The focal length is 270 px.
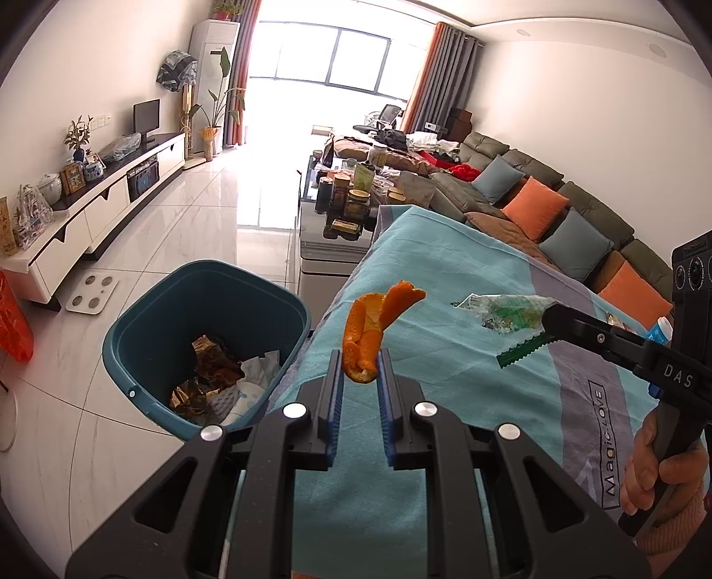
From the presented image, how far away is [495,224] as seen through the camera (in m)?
1.555

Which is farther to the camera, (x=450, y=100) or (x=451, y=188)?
(x=450, y=100)

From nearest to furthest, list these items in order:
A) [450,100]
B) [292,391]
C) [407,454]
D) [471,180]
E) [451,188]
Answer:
[407,454]
[292,391]
[451,188]
[471,180]
[450,100]

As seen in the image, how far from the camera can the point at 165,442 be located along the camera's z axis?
22.16 inches

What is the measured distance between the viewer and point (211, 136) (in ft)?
7.568

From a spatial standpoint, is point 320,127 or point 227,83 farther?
point 320,127

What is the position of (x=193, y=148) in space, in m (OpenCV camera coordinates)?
(-1.813, -1.528, 2.328)

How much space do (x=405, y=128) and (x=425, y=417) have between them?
12.376 feet

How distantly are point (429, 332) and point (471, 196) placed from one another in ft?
6.467

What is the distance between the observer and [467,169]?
2252 millimetres

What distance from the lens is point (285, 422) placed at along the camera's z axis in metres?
0.072

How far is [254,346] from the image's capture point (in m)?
0.334

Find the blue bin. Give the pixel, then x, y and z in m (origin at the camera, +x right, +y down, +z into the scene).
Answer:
(205, 343), at (-0.174, 0.063, 0.272)

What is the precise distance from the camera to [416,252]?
12.60 inches

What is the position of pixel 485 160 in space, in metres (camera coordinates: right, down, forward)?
(1.214, -1.223, 2.228)

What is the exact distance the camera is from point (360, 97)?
393.0cm

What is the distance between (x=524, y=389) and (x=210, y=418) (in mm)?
306

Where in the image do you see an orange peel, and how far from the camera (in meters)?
(374, 325), 0.138 meters

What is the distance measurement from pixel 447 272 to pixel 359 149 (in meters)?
2.035
